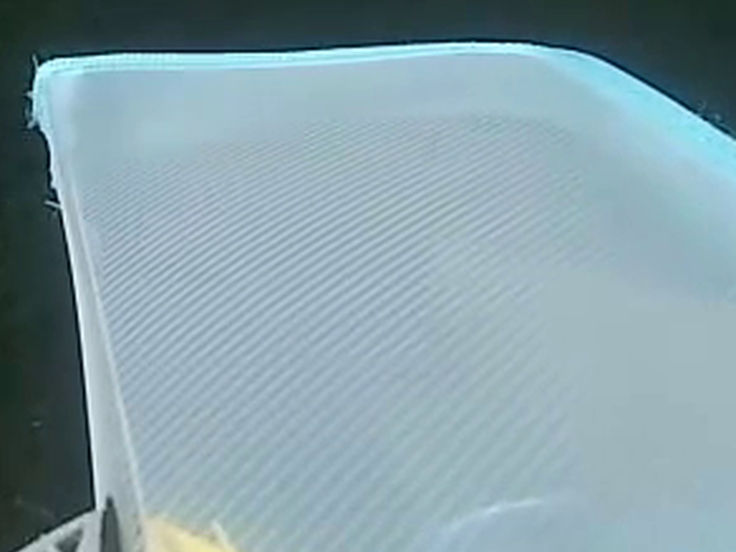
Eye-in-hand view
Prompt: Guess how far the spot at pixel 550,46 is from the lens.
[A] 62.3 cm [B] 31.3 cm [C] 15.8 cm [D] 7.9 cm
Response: B

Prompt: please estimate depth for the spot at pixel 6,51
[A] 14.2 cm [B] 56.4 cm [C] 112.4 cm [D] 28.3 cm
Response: D

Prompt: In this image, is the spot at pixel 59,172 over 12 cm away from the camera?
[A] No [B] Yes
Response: B

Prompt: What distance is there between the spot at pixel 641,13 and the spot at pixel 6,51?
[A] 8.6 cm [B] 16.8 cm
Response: B

